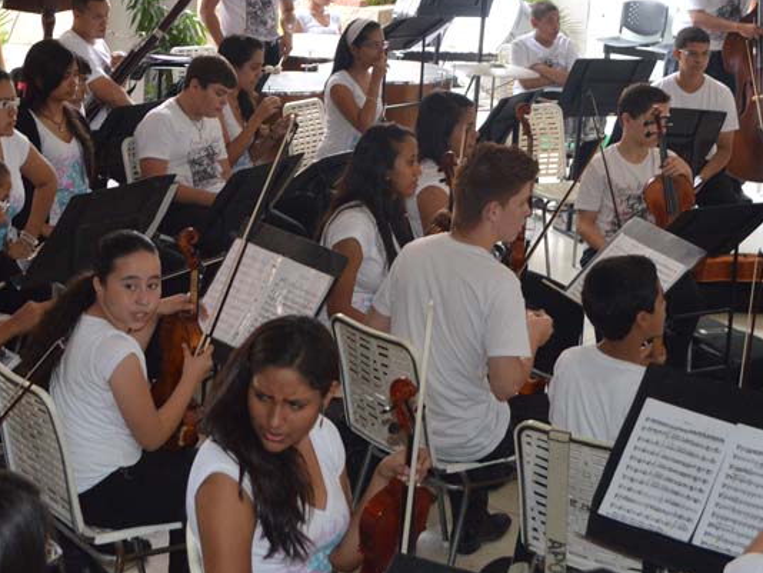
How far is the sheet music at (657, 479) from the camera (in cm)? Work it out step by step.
Opposite edges: (686, 408), (642, 529)
Actual span ≈ 26.6 cm
Span in the image = sqrt((686 - 642)^2 + (529 - 408)^2) = 129 px
Focal length ≈ 1510 px
Distance from the camera = focal length * actual span / span in the image = 1510 * 26.6 / 129 = 311.4 cm
